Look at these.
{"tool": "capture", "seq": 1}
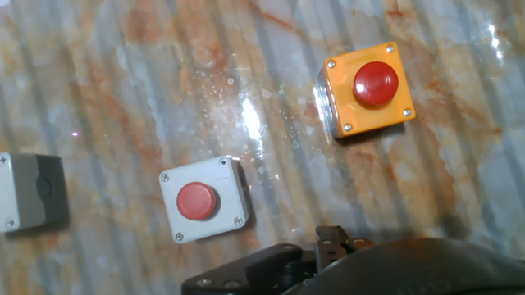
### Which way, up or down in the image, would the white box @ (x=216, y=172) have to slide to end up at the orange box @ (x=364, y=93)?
up

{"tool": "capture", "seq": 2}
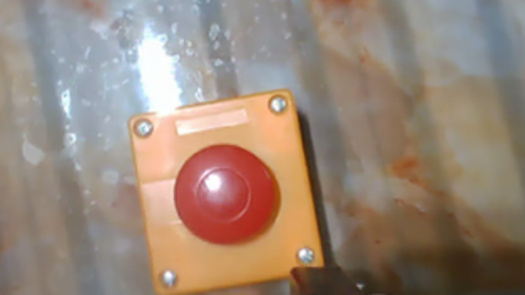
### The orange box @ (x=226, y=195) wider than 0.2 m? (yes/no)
no

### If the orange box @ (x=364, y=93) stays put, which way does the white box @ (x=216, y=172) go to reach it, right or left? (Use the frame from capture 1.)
right

